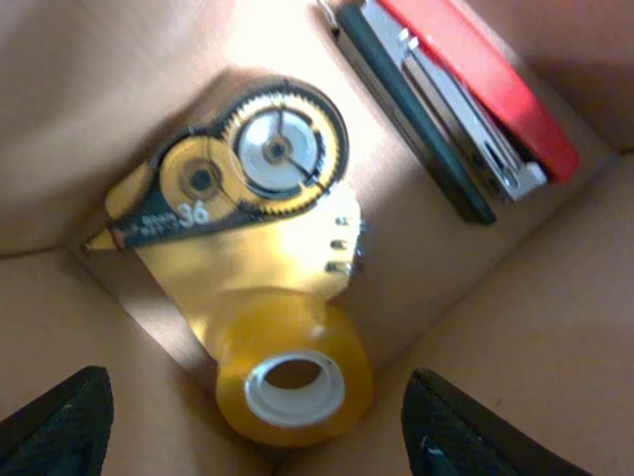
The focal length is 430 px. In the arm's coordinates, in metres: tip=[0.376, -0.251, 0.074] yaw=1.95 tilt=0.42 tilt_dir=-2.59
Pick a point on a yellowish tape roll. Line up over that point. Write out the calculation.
Yellowish tape roll: pixel (293, 384)
Going straight down, the gripper lands at: (262, 333)
Gap right in the picture ≈ 0.010 m
Gap up in the picture ≈ -0.020 m
Picture right, in the arm's axes = (cos(yaw), sin(yaw)) = (cos(1.95), sin(1.95)) = (-0.370, 0.929)
Picture up, in the arm's axes = (-sin(yaw), cos(yaw)) = (-0.929, -0.370)
Move = gap right × picture right + gap up × picture up = 0.010 × (-0.370, 0.929) + (-0.020) × (-0.929, -0.370) = (0.015, 0.017) m
New position = tip + move = (0.376, -0.251) + (0.015, 0.017) = (0.391, -0.234) m
Length of the move = √(0.015² + 0.017²) = 0.023 m
Lined up before moving (within 0.02 m)? 0.023 ≥ 0.02, so no
